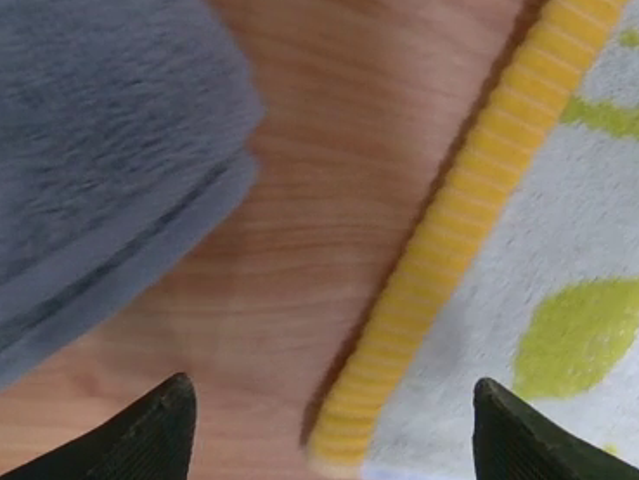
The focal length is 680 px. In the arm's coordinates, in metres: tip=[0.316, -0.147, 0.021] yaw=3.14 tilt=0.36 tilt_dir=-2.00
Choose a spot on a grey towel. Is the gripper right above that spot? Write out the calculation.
Grey towel: pixel (16, 108)
Spot straight below the gripper: (325, 369)
Gap right in the picture ≈ -0.047 m
Gap up in the picture ≈ 0.070 m
Picture right, in the arm's axes = (cos(yaw), sin(yaw)) = (cos(3.14), sin(3.14)) = (-1.000, 0.002)
Picture up, in the arm's axes = (-sin(yaw), cos(yaw)) = (-0.002, -1.000)
Move = gap right × picture right + gap up × picture up = -0.047 × (-1.000, 0.002) + 0.070 × (-0.002, -1.000) = (0.047, -0.070) m
New position = tip + move = (0.316, -0.147) + (0.047, -0.070) = (0.363, -0.217) m
Distance to move = √(0.047² + (-0.070)²) = 0.084 m
Lined up (within 0.02 m)? 0.084 ≥ 0.02, so no
